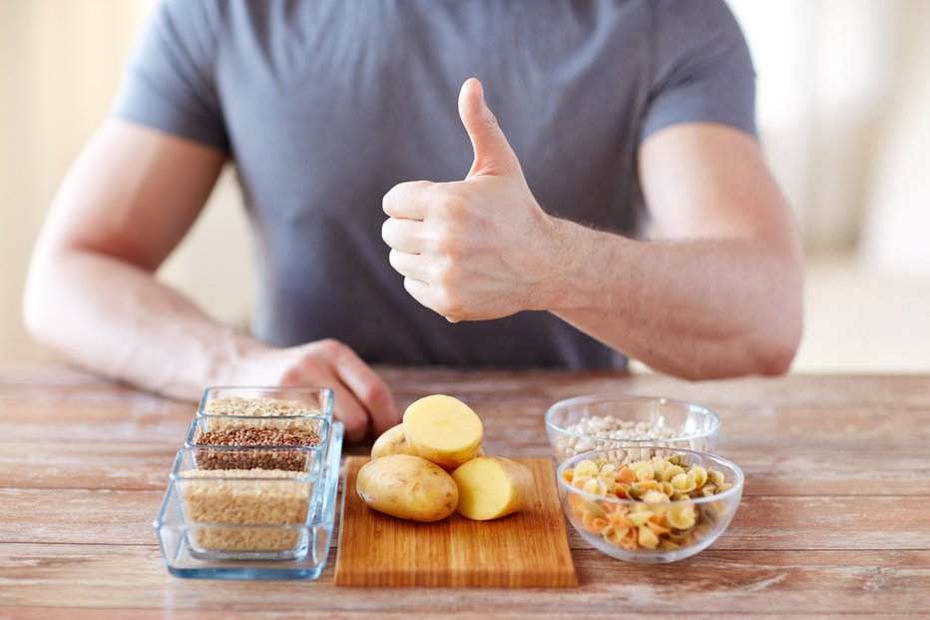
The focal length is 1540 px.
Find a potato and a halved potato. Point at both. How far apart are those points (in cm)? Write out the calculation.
Potato: at (407, 488), depth ~ 119.2 cm
Halved potato: at (492, 487), depth ~ 120.9 cm
Offset in the image plane ~ 6.6 cm
Depth offset = 120.9 - 119.2 = 1.7 cm
Total distance = sqrt(offset in the image plane**2 + depth offset**2) = sqrt(6.6**2 + 1.7**2) = 6.8 cm
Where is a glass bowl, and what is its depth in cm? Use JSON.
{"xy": [648, 512], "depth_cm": 112.8}
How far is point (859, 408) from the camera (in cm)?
157.9
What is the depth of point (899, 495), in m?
1.317
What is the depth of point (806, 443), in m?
1.457
